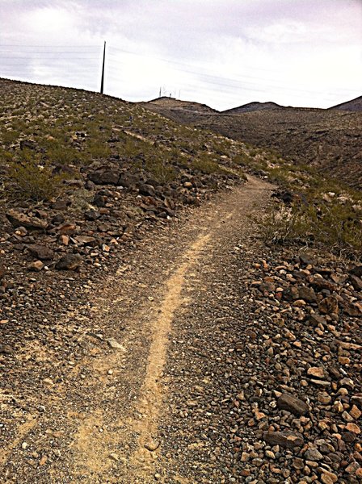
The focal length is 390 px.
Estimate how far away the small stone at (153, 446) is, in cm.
397.8
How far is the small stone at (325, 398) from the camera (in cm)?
460.9
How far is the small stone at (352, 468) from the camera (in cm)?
370.3
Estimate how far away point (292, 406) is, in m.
4.465
